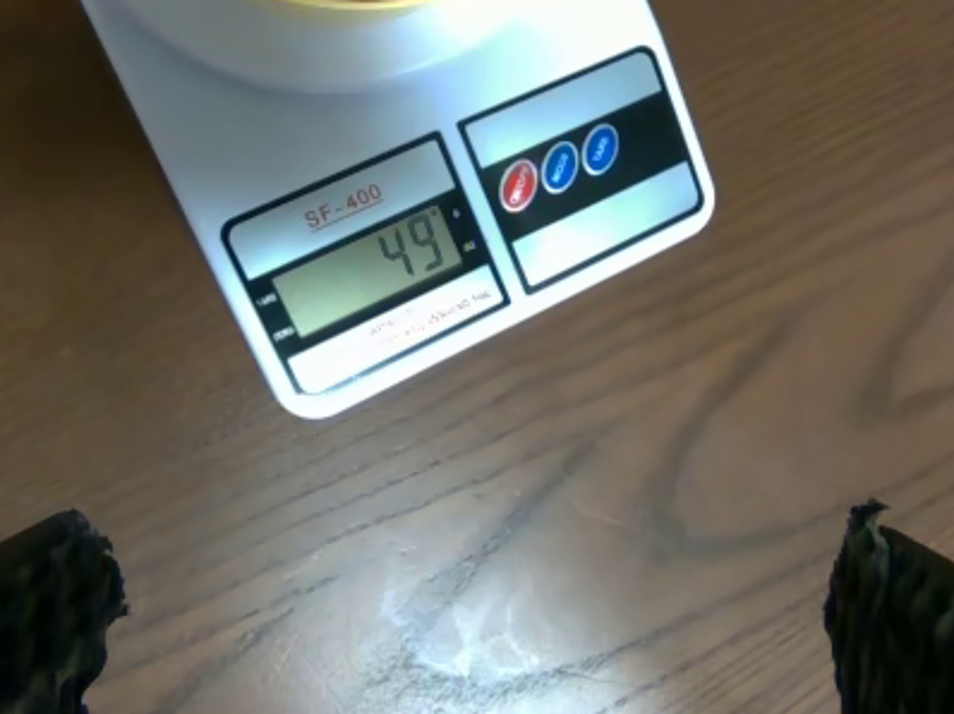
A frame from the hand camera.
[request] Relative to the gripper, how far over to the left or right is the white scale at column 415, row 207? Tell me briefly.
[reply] Maybe 0.018 meters left.
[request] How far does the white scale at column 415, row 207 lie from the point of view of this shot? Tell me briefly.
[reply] Roughly 0.224 meters.
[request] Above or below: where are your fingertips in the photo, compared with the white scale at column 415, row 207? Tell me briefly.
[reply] The fingertips appear below the white scale at column 415, row 207 in the photo.
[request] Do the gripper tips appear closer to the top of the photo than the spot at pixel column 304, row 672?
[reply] Yes.
